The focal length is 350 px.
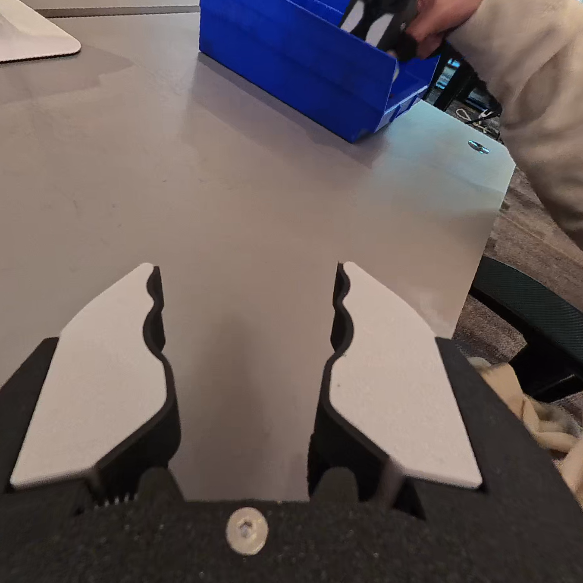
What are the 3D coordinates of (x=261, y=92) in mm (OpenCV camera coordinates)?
(-45, -269, 463)

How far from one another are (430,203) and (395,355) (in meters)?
0.383

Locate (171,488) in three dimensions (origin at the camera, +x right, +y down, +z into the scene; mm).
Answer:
(-20, 32, 55)

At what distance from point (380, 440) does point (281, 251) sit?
22.9 centimetres

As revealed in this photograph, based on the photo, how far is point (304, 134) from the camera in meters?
0.431

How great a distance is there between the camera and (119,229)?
0.239 m

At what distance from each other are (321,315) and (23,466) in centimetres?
21.5

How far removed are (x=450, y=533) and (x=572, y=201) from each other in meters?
0.458

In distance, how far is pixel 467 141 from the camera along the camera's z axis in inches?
23.79

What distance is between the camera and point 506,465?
6.6cm

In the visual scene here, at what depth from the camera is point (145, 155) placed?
0.990ft

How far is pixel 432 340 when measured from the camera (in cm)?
9.3

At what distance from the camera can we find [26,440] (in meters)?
0.060

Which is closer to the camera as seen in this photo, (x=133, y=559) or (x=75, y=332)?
(x=133, y=559)

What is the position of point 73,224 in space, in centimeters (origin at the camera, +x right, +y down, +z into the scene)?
(-15.5, -4.8, 22.7)

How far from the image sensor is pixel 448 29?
405 mm

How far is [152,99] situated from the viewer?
1.187 ft

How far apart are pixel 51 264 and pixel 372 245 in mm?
264

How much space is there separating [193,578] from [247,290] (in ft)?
0.686
